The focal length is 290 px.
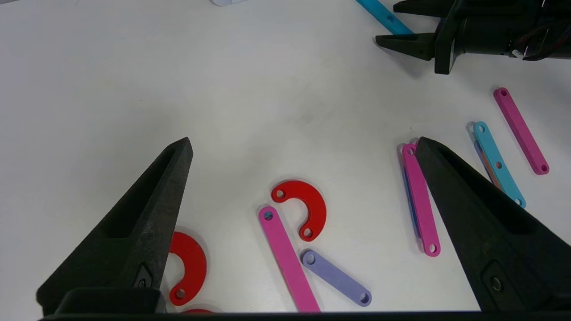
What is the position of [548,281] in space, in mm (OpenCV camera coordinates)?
(59, 28, 64)

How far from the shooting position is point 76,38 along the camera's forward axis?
30.9 cm

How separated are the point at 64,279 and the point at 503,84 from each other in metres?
0.51

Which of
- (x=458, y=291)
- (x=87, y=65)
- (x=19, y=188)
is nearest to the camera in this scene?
(x=19, y=188)

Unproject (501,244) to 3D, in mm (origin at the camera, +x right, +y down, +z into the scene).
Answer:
(58, 23, 76)

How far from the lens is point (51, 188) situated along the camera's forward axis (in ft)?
0.90

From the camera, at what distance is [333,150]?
1.092 feet

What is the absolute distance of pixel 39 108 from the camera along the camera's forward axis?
287mm

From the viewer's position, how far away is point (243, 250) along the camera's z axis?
0.29m

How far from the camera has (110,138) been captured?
0.29m

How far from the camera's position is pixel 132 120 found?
30.0 cm

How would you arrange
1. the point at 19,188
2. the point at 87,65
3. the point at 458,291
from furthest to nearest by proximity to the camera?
the point at 458,291 → the point at 87,65 → the point at 19,188

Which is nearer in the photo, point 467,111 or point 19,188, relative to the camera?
point 19,188

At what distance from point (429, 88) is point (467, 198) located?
1.089 feet

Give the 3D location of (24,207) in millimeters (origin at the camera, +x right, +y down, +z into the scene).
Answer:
(-242, 46, 267)

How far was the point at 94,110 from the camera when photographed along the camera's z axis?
296mm

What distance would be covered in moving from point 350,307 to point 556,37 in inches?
13.07

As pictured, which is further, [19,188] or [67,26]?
[67,26]

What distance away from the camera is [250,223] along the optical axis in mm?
300

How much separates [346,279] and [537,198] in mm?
283

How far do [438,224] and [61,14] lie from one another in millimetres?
489

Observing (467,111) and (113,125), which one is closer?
(113,125)

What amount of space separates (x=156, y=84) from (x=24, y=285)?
222mm
